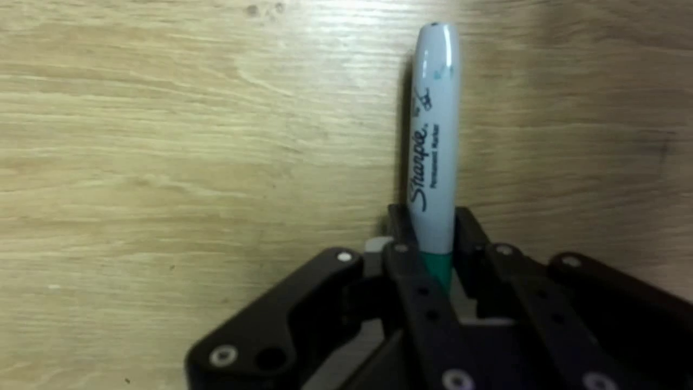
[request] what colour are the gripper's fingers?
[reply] black
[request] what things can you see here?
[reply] a sharpie marker, a black gripper and a wood-grain surface.
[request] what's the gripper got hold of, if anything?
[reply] a sharpie permanent marker
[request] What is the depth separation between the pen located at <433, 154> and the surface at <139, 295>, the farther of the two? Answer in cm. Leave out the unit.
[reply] 4.1
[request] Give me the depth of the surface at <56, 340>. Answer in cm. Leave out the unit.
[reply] 19.3
